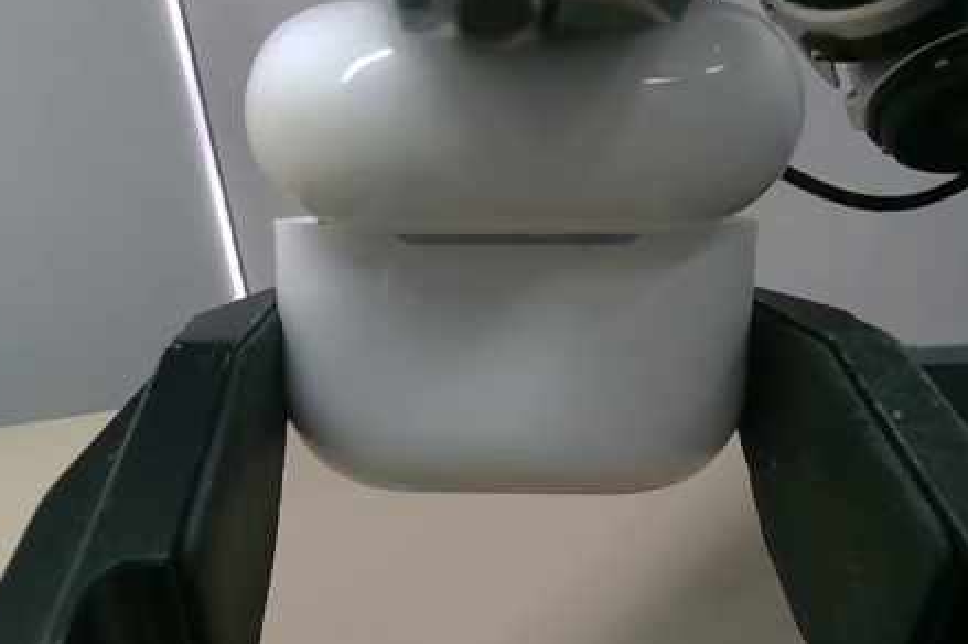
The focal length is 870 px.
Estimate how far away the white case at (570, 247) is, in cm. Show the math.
Real size ~ 4.7 cm
Opposite edges: (273, 246), (754, 249)
Size in the image = sqrt((754 - 273)**2 + (249 - 246)**2) = 481 px
Distance = focal length * real size / size in the image = 870 * 4.7 / 481 = 8.5 cm
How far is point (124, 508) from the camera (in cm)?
6.2
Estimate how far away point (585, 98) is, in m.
0.071
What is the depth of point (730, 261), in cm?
8.3
